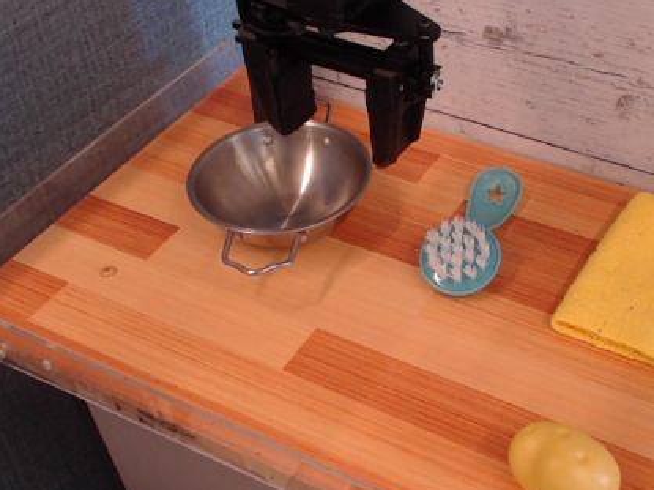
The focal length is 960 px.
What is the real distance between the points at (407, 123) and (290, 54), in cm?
5.9
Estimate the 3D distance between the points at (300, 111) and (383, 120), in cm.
6.7
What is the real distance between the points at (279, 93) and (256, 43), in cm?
2.8
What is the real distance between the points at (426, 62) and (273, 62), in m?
0.076
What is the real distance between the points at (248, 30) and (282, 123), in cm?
4.7
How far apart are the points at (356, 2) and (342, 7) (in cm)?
1.0
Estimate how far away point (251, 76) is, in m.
0.425
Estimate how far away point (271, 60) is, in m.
0.419
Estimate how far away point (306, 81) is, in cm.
44.8
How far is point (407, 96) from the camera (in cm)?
40.0
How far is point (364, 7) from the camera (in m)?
0.393
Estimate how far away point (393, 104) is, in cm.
39.4
